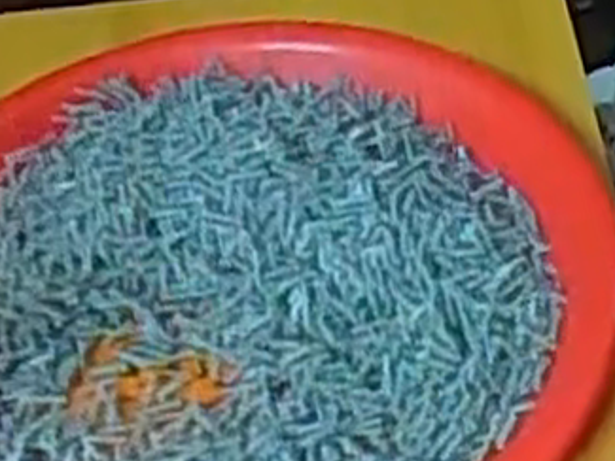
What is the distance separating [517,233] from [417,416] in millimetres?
75

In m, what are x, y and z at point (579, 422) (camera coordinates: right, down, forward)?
(0.075, 0.053, 0.394)

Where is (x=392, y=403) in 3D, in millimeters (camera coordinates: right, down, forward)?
(24, 49, 411)

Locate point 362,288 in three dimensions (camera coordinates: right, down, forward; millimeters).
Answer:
(17, 17, 430)

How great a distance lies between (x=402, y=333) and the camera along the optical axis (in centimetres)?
42.3

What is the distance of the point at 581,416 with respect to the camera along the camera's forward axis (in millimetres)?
395

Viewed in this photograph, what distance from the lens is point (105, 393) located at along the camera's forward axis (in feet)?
1.427

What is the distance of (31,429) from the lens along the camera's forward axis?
42.7cm

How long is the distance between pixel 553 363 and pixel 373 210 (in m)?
0.074

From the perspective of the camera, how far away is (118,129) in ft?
1.609

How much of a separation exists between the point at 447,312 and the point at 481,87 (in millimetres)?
107

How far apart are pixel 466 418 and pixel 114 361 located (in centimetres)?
11.0

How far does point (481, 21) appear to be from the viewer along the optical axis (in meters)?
0.596

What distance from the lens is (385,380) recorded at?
0.416 m

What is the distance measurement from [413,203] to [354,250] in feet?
0.085

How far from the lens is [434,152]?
47.2 cm

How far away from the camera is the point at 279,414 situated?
16.25 inches

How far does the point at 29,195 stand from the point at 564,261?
0.578 ft
